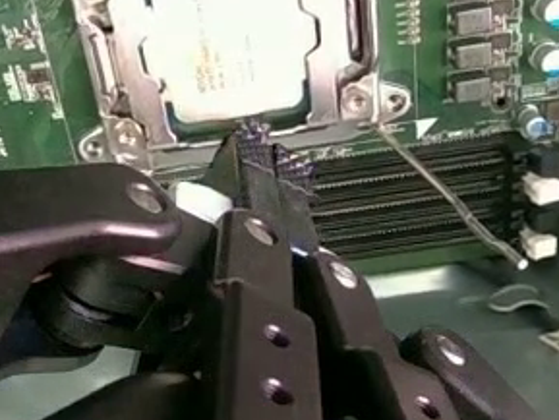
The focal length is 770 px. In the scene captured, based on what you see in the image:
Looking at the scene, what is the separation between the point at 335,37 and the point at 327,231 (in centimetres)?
6.7

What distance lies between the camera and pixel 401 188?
0.830 ft

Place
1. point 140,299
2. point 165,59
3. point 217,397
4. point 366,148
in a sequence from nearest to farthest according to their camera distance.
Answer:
point 217,397 < point 140,299 < point 165,59 < point 366,148

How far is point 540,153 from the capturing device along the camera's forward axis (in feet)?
0.771

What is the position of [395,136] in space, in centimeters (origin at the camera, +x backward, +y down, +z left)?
(-24.5, -2.3, -3.5)

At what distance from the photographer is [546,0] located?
22.3 centimetres

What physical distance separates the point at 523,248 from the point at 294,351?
0.182 meters

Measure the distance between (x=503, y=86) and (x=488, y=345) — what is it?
0.079 meters

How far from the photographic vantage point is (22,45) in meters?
0.219

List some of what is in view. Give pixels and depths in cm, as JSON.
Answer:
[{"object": "cpu", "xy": [227, 53], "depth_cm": 21.8}]

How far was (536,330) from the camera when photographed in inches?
9.61

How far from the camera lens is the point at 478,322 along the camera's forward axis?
9.87 inches

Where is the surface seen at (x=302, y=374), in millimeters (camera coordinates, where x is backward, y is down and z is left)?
(-88, 19, -3)

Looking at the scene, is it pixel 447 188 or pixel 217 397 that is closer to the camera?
pixel 217 397

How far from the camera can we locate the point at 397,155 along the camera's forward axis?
24.8 centimetres

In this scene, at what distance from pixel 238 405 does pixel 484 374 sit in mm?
53

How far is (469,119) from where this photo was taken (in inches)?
9.63

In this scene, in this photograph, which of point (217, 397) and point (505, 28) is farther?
point (505, 28)
